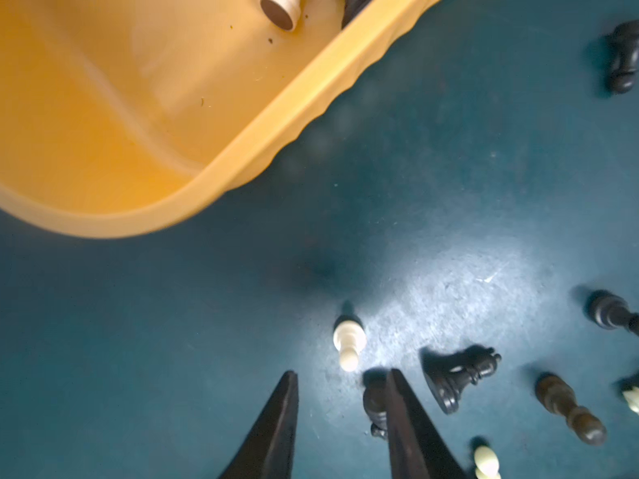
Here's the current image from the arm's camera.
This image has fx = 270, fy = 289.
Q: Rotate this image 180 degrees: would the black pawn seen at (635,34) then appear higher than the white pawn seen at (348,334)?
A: no
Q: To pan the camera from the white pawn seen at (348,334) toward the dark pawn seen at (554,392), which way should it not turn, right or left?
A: left
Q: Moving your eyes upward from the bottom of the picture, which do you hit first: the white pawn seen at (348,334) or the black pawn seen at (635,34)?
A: the white pawn
